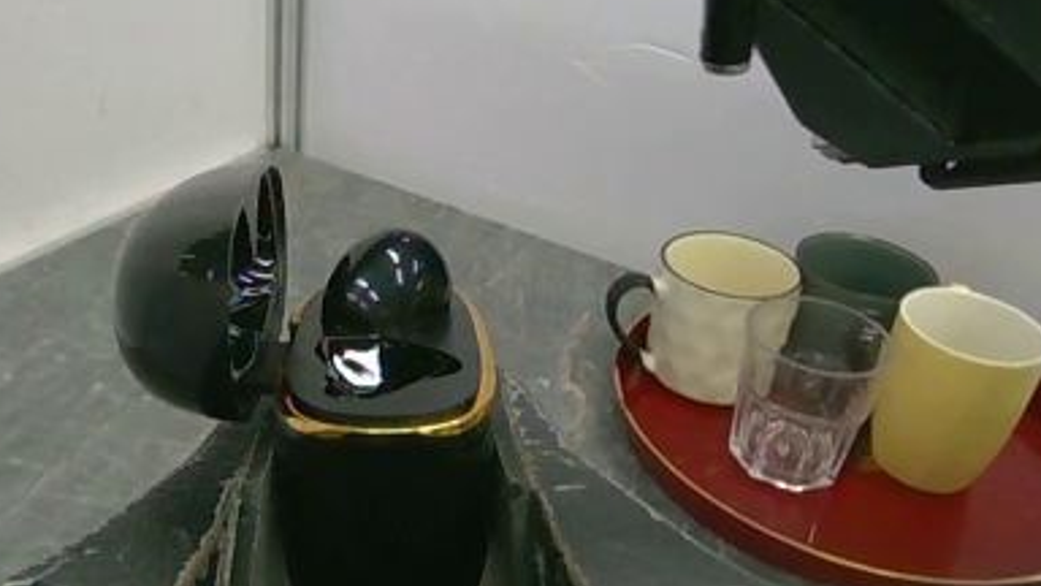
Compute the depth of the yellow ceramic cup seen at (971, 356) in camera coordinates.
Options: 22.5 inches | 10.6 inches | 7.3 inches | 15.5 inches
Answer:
22.5 inches
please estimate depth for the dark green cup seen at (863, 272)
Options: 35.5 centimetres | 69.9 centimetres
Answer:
69.9 centimetres
